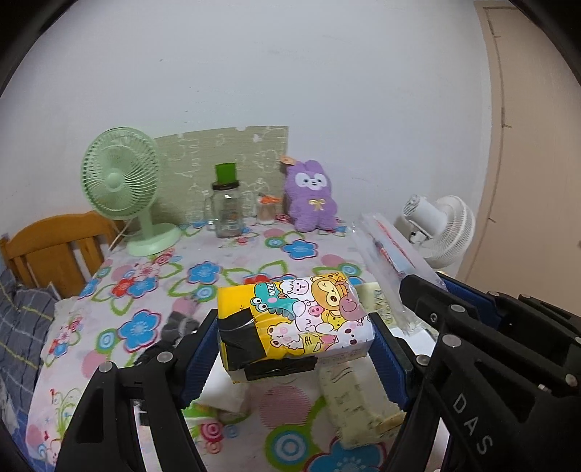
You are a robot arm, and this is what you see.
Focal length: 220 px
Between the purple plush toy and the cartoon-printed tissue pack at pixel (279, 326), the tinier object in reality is the cartoon-printed tissue pack.
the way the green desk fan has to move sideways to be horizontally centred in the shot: right.
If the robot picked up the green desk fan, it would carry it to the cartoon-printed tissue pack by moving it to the right in the frame.
